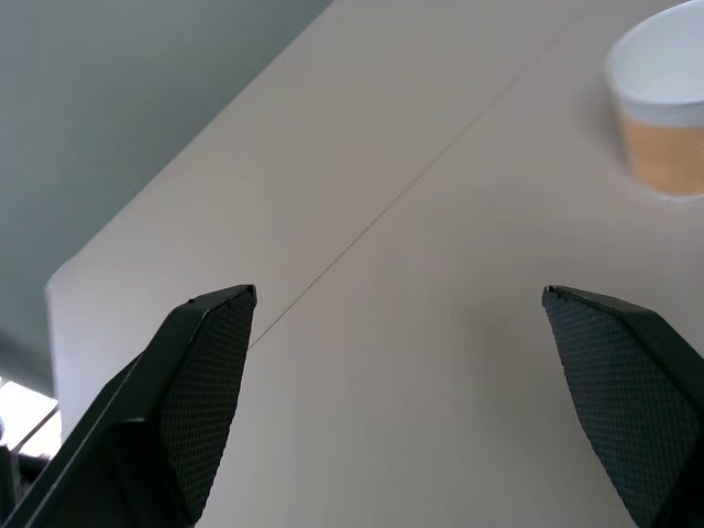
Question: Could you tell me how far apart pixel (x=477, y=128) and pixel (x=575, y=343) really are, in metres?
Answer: 0.308 metres

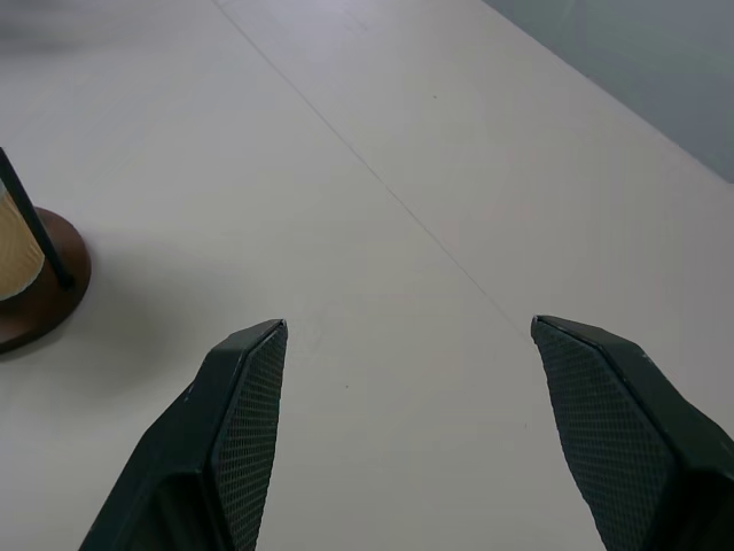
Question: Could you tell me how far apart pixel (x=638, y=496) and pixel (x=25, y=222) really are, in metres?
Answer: 0.270 metres

